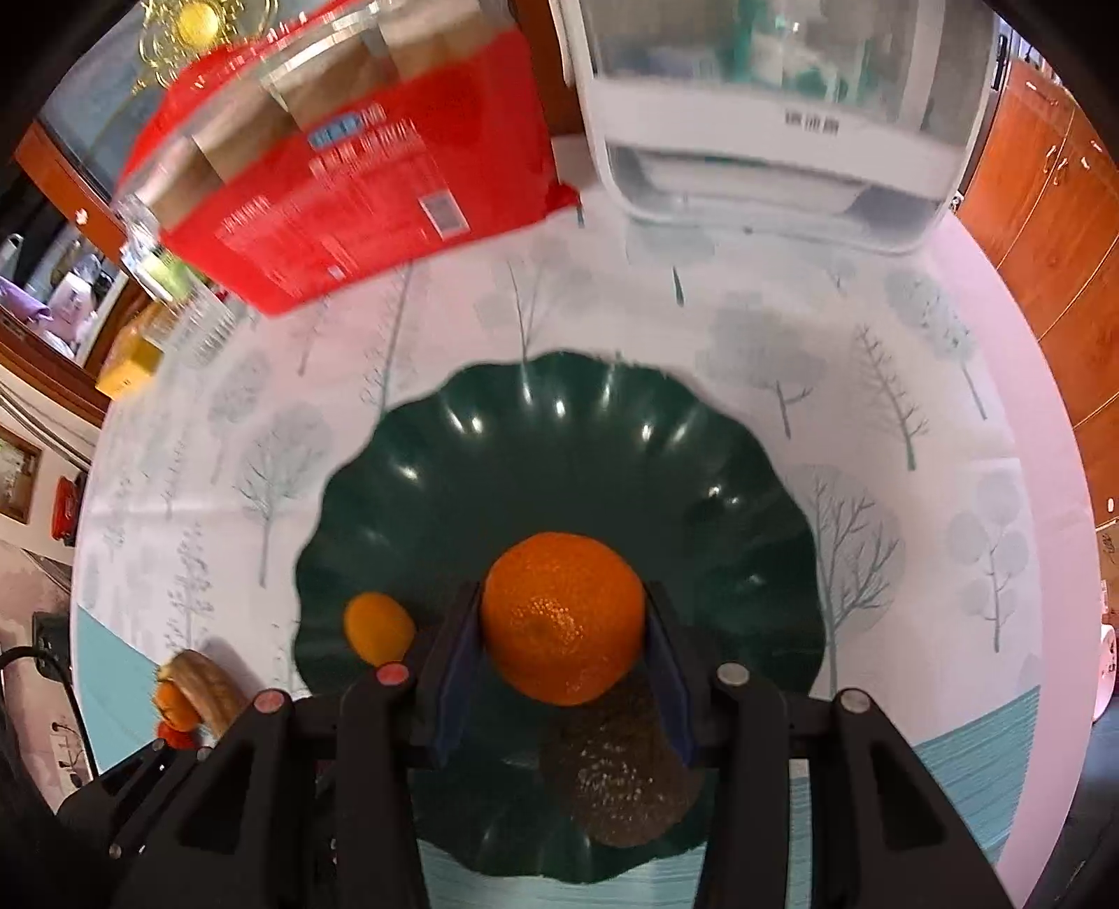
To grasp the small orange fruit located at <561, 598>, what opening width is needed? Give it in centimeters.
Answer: A grasp on the small orange fruit located at <561, 598> requires a jaw opening of about 4.1 centimeters.
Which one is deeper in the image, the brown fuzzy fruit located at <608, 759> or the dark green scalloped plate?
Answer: Between the dark green scalloped plate and the brown fuzzy fruit located at <608, 759>, the more distant from the lens is the dark green scalloped plate.
